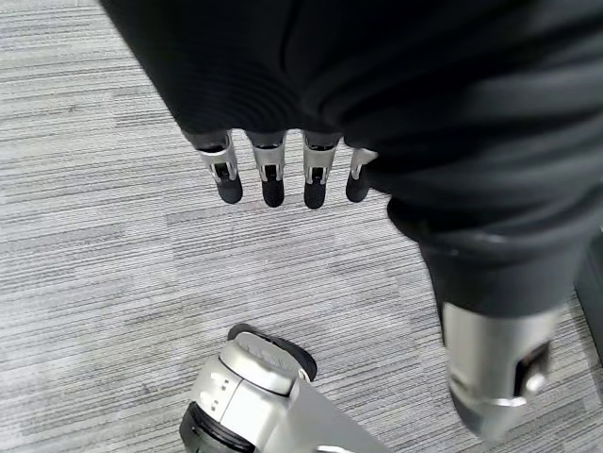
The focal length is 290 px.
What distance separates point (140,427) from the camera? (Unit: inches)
21.0 in
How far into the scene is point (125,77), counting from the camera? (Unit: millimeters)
663 mm
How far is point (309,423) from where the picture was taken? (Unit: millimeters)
239 mm
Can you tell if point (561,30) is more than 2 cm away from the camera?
Yes
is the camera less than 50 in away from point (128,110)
Yes
